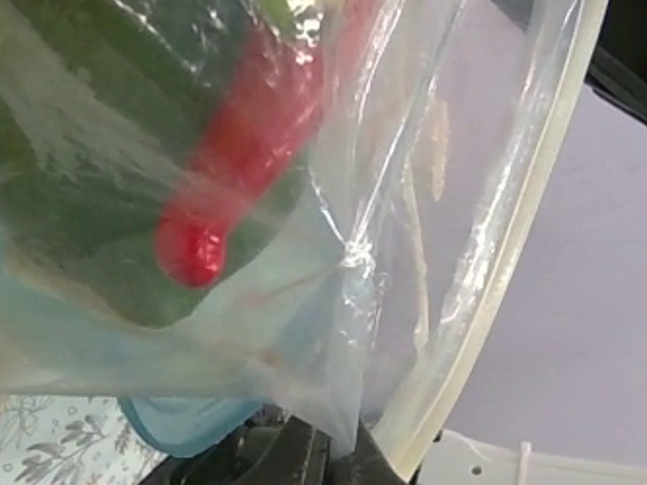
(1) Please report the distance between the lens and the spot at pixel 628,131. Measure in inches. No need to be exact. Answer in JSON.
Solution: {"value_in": 28}
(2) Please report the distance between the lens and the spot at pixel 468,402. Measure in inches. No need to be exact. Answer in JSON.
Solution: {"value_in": 31}
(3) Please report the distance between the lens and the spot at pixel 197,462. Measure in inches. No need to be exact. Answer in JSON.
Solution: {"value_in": 19}
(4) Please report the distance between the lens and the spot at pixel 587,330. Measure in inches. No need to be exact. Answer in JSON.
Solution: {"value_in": 29}
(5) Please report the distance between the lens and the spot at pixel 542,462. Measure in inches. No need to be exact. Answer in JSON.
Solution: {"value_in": 19}
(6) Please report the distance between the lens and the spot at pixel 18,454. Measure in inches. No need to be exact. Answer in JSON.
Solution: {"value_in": 12}
